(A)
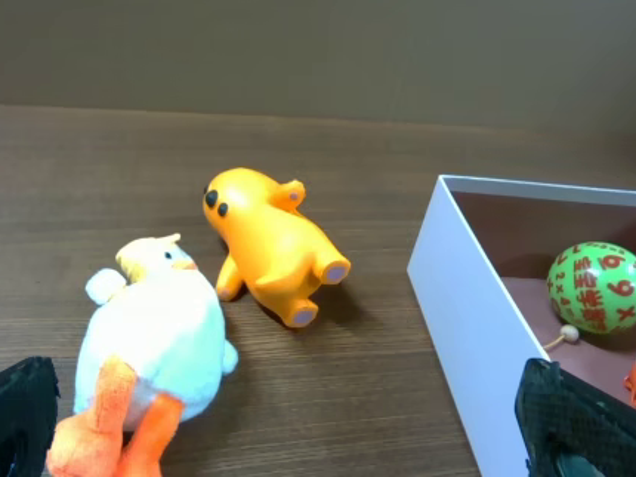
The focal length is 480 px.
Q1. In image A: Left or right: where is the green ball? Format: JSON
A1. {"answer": "right"}

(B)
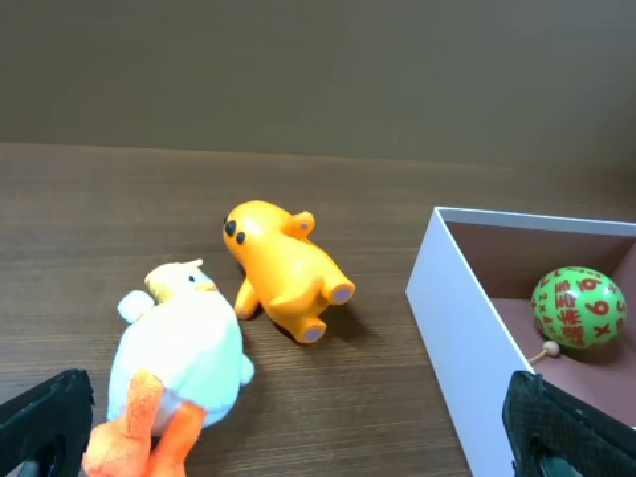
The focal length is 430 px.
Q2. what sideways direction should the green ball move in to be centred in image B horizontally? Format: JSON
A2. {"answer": "left"}

